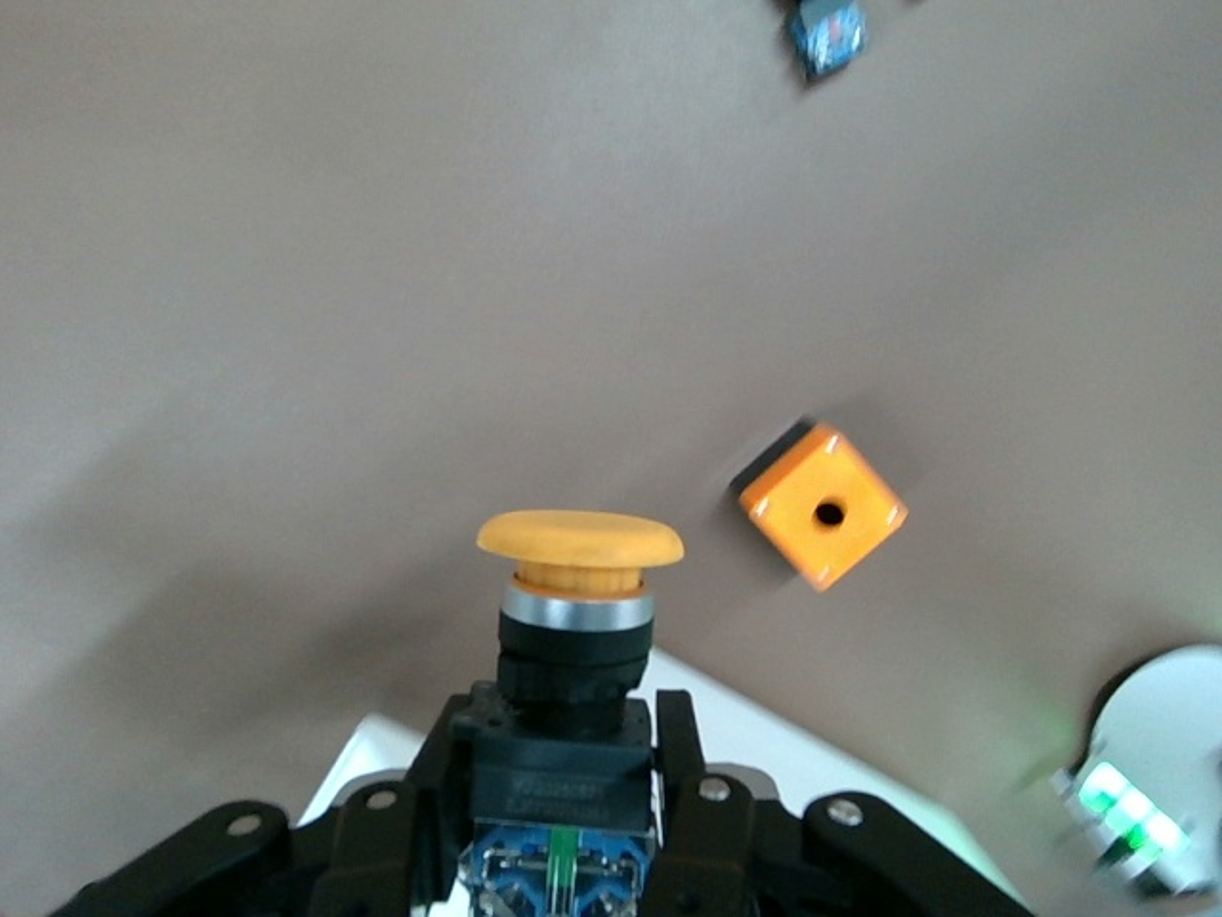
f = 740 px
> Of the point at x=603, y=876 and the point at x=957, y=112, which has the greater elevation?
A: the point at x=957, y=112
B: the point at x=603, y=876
B: the point at x=603, y=876
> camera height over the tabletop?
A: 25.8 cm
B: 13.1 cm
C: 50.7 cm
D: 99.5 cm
C: 50.7 cm
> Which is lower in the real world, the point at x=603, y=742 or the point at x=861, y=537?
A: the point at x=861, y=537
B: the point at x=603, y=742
A: the point at x=861, y=537
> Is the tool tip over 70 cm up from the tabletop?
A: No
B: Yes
A: No
